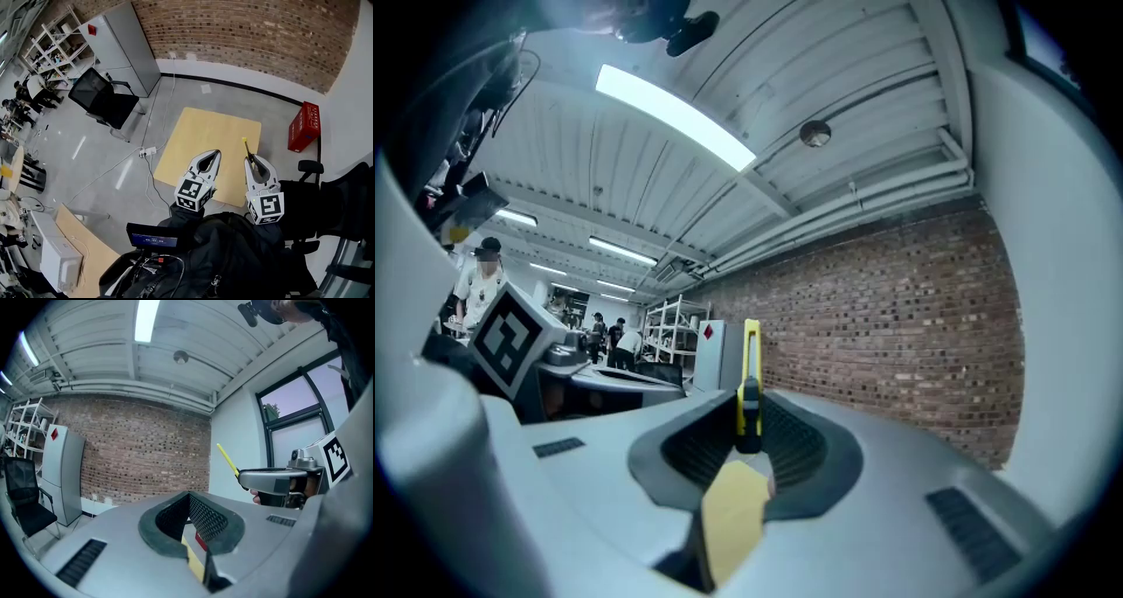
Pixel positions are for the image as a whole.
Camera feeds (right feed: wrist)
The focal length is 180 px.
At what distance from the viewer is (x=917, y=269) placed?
3.577ft

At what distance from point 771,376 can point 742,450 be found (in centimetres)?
194.5

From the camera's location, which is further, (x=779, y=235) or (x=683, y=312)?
(x=683, y=312)

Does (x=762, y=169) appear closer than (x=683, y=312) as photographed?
Yes

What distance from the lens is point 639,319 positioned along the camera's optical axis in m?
4.803

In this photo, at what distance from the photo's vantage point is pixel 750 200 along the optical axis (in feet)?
5.914

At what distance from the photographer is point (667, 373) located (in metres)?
1.571

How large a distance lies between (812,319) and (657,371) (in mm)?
1602

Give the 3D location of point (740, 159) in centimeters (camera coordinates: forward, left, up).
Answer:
(102.6, 9.0, 97.7)

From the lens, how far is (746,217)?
2.079m

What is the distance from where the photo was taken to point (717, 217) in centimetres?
209.8

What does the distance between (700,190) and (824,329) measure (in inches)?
74.87

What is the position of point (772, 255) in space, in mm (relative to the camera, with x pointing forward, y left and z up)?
(2285, -261, 605)

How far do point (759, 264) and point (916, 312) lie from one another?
6.253ft

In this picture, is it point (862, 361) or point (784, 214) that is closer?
point (862, 361)

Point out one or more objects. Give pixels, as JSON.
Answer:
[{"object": "knife", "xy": [750, 368]}]

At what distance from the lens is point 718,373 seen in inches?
66.12

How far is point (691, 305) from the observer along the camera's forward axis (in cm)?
285.6
